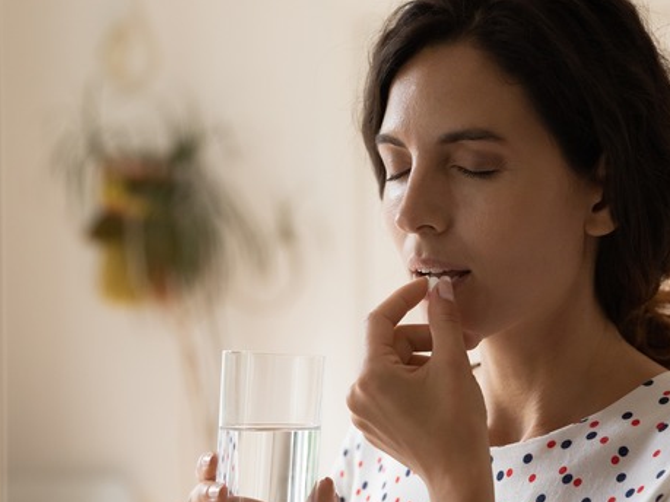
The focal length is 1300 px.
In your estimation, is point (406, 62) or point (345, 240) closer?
point (406, 62)

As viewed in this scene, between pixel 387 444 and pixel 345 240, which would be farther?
pixel 345 240

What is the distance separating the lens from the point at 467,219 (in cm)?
116

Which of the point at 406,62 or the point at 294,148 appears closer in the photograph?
the point at 406,62

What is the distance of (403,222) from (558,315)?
0.21 metres

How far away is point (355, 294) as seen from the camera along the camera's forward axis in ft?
13.3

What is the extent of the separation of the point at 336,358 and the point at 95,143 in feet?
3.36

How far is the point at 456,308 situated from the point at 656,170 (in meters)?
0.26

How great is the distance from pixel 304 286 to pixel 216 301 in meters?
0.28

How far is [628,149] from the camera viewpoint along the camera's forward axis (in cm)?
120

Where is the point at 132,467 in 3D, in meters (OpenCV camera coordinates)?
(-0.65, 0.69, 4.19)

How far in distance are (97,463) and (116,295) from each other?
1.81ft

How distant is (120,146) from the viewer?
4.18m

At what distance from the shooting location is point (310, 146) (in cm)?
412

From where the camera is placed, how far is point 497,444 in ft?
4.28

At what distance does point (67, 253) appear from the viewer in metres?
4.30

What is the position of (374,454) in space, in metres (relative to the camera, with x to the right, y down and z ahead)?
(0.04, 0.23, 1.45)

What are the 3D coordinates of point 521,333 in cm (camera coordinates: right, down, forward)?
(18, 8, 127)

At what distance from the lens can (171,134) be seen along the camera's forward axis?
13.6 feet

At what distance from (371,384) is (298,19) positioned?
309cm

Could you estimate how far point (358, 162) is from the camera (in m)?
4.07
